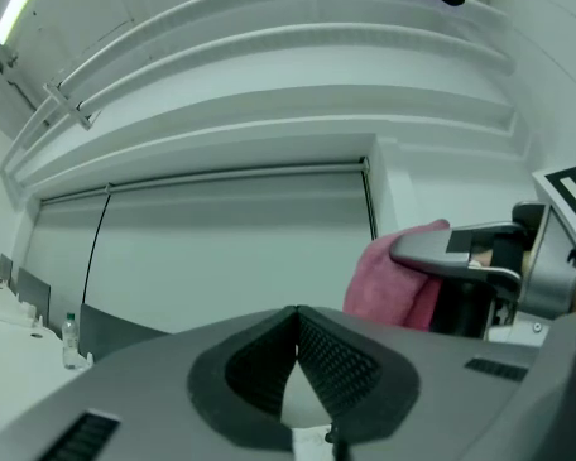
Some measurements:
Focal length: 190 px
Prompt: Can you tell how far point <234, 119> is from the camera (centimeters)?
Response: approximately 86.8 centimeters

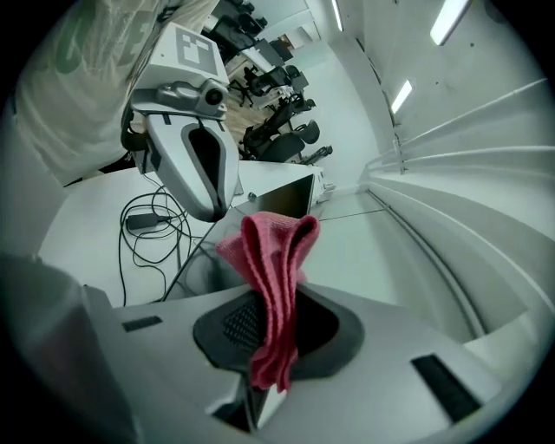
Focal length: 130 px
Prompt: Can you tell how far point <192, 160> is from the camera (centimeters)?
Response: approximately 8.5 centimeters

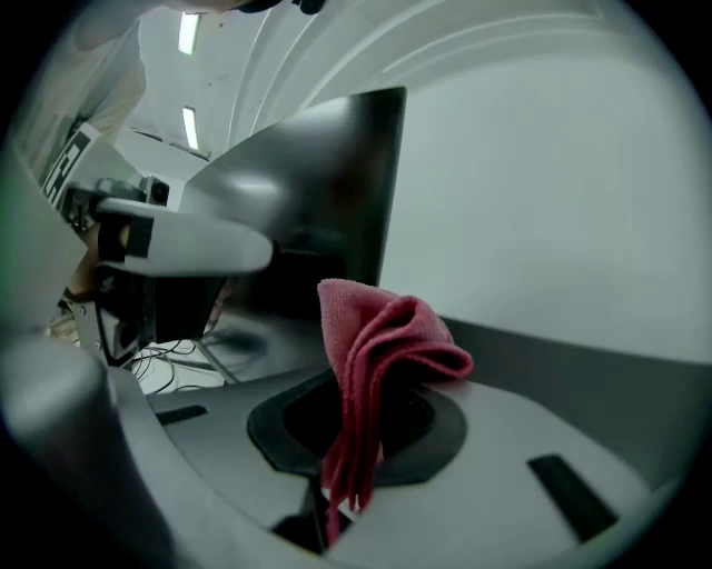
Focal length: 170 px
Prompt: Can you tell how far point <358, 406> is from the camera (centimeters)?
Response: approximately 7.4 centimeters

